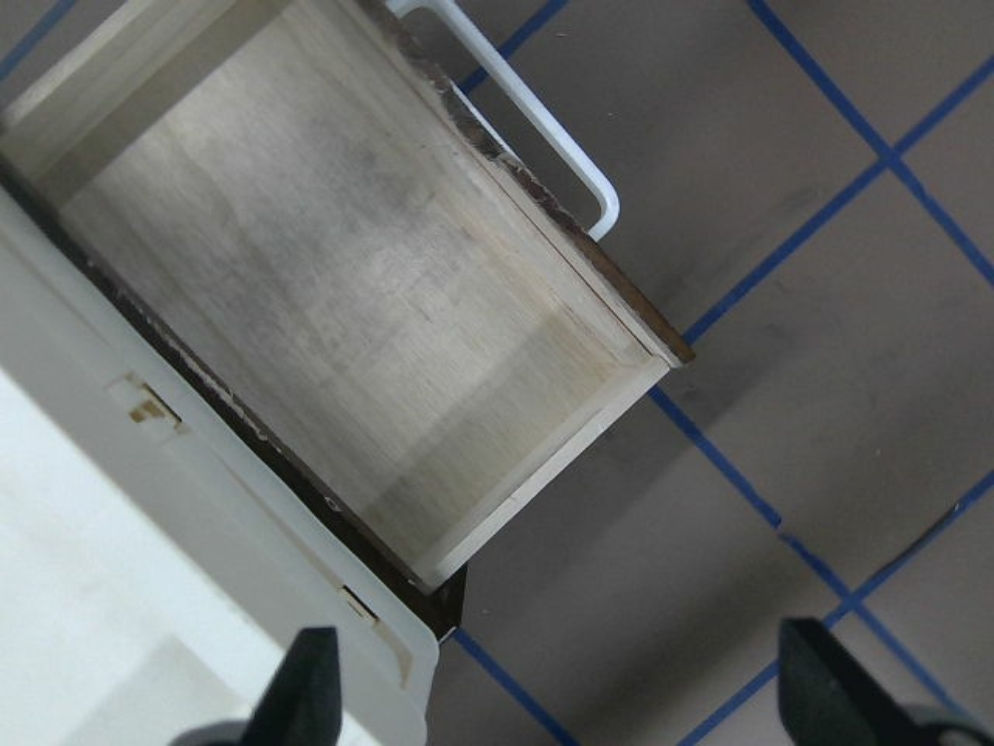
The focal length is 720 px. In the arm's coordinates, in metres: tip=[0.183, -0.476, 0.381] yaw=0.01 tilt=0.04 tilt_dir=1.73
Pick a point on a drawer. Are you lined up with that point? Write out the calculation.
Drawer: at (359, 311)
Where the gripper would land: (525, 446)
Gap right in the picture ≈ -0.095 m
Gap up in the picture ≈ 0.081 m
Picture right, in the arm's axes = (cos(yaw), sin(yaw)) = (cos(0.01), sin(0.01)) = (1.000, 0.010)
Picture up, in the arm's axes = (-sin(yaw), cos(yaw)) = (-0.010, 1.000)
Move = gap right · picture right + gap up · picture up = -0.095 · (1.000, 0.010) + 0.081 · (-0.010, 1.000) = (-0.096, 0.080) m
Target = tip + move = (0.183, -0.476) + (-0.096, 0.080) = (0.087, -0.396) m
Distance to move = √((-0.096)² + 0.080²) = 0.125 m
Lined up (within 0.02 m)? 0.125 ≥ 0.02, so no
